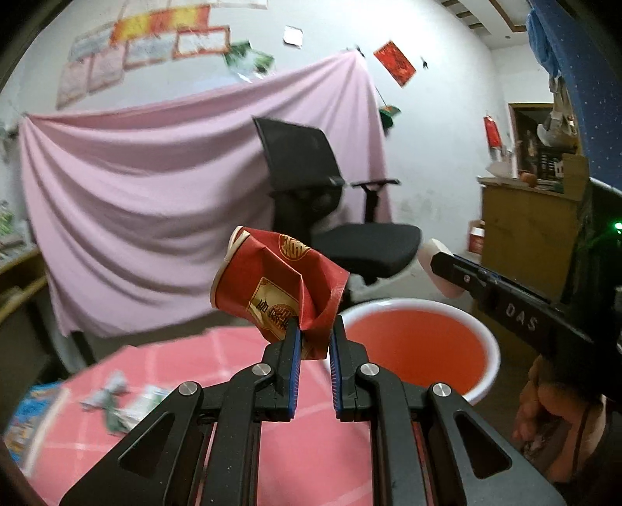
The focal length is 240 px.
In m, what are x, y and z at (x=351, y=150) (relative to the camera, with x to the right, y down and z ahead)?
(0.204, -0.583, 1.132)

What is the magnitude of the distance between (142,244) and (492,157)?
3285 millimetres

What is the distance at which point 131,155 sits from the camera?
2.247 ft

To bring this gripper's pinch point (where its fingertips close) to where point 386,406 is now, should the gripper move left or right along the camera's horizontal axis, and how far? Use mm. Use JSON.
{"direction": "right", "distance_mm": 21}

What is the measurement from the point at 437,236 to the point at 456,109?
1237mm

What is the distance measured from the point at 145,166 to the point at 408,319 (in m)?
1.041

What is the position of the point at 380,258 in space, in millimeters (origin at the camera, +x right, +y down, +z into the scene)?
(176, -12, 603)

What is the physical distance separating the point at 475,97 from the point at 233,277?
3070mm

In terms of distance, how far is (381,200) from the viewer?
4.056 feet

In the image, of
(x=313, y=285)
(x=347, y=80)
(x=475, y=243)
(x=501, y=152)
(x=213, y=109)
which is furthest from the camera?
(x=501, y=152)

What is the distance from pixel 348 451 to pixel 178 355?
0.837 ft

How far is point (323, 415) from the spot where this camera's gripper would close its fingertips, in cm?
13.6

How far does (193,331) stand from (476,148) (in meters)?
2.794

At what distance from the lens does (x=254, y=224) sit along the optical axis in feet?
3.303

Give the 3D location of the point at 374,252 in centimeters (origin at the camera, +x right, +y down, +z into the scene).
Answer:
(17.6, -3.1, 65.4)

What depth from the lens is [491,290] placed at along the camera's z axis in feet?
0.288

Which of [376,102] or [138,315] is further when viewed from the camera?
[376,102]

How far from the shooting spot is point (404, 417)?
0.052 meters

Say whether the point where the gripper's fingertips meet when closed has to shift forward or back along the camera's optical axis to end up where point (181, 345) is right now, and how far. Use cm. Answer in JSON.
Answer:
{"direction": "forward", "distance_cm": 17.2}

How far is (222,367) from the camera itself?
272mm

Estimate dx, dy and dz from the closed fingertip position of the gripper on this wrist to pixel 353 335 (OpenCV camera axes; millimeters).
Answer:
(72, 91, 266)

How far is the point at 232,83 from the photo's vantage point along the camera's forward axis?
0.825 meters

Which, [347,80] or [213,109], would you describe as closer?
[213,109]

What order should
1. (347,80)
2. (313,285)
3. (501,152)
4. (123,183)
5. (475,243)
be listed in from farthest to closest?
(501,152) → (475,243) → (347,80) → (123,183) → (313,285)

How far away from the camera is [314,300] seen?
11.0 cm

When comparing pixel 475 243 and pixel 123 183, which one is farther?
pixel 475 243

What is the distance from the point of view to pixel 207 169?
867 millimetres
